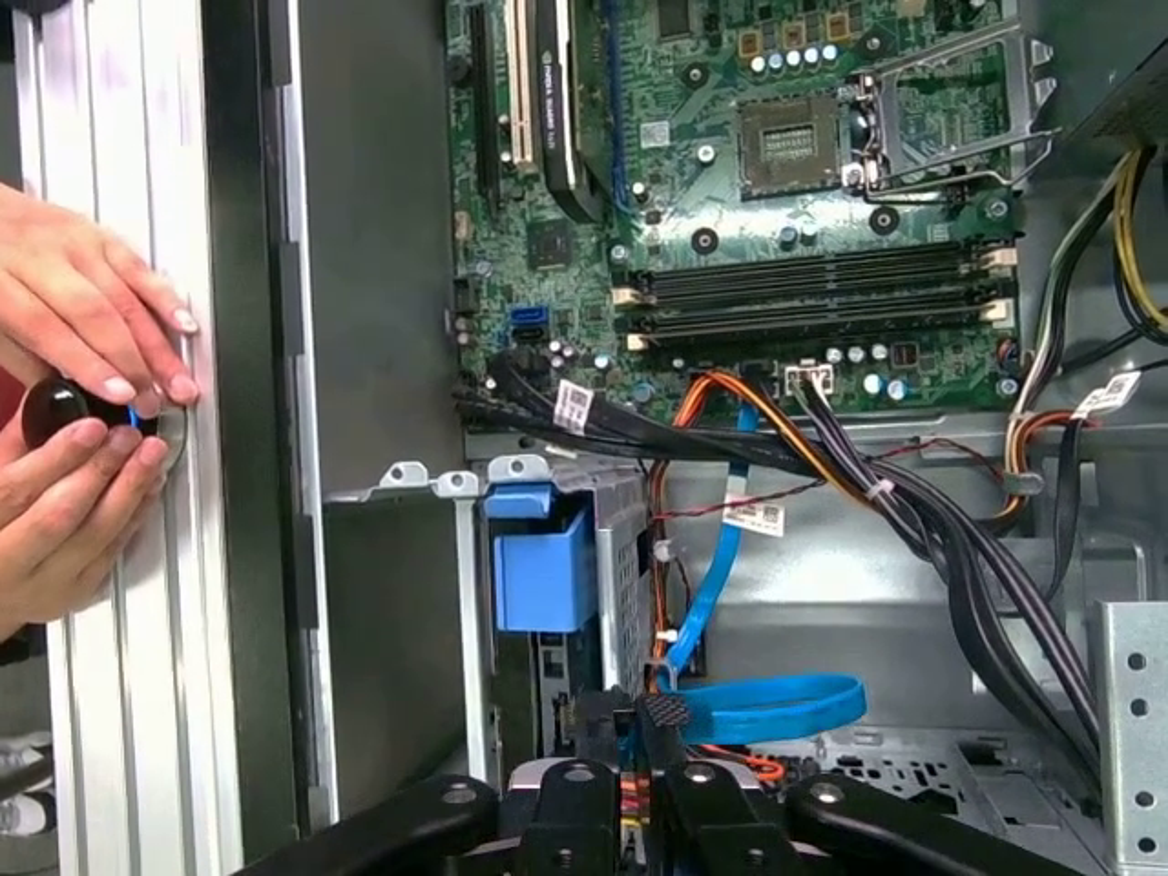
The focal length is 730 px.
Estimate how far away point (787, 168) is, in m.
0.312
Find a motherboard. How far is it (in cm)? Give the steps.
Pixel: (687, 196)
Opposite edges: (455, 208), (1019, 208)
Apparent span = 1019 - 455 = 564 px
True span ≈ 24.6 cm
Distance from the camera = focal length × true span / apparent span = 730 × 24.6 / 564 = 31.8 cm
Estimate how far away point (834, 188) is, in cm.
30.8
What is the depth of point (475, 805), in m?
0.104
